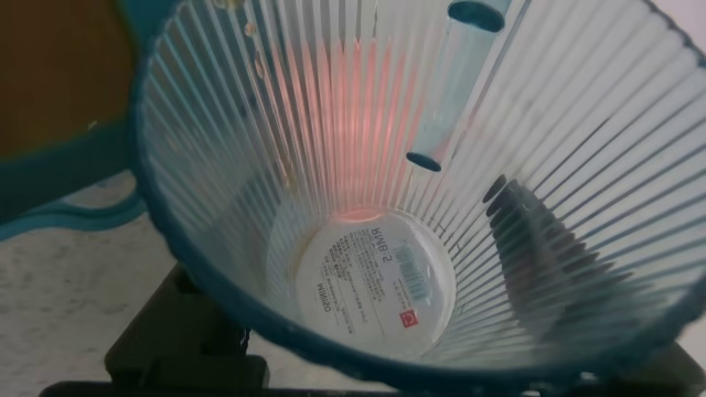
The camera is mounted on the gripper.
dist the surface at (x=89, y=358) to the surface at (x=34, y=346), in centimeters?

3.0 centimeters

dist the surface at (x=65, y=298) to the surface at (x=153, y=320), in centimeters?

18.3 centimeters

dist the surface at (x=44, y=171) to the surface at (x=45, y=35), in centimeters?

7.6 centimeters

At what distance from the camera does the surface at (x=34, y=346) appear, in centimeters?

19.4 centimeters

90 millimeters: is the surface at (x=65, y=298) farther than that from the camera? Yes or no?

yes

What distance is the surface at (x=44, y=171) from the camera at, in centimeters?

17.9 centimeters

